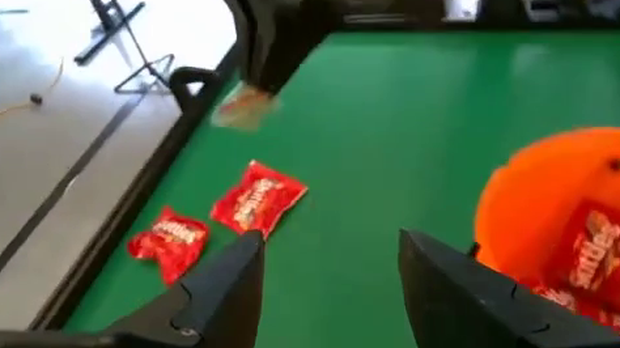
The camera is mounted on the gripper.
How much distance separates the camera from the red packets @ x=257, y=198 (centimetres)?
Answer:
Roughly 44.2 cm
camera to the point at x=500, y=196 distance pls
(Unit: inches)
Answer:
Roughly 10.0 in
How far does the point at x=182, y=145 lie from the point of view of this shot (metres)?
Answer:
Roughly 0.529 m
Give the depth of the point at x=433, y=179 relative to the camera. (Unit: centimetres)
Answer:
Roughly 43.1 cm
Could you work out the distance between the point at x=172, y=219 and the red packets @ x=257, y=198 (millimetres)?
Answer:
Roughly 92 mm
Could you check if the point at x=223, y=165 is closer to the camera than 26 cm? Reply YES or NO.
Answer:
NO
